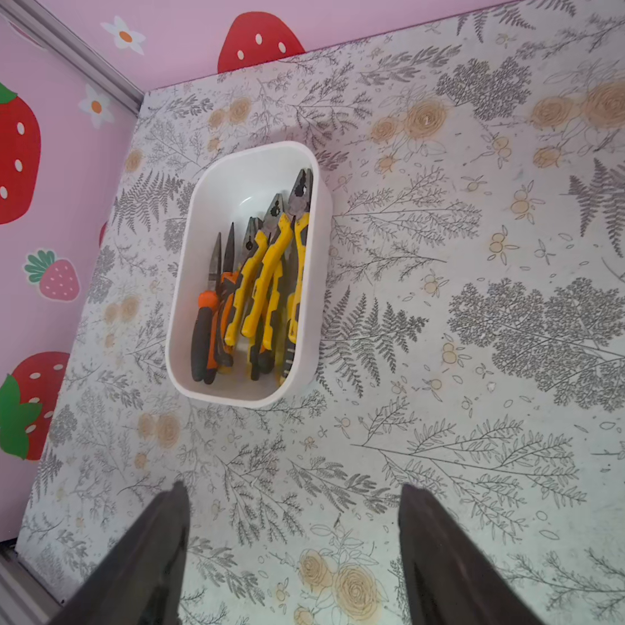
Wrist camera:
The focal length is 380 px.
hand move to the white storage box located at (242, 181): Left: 0.057 m, up: 0.008 m and forward: 0.394 m.
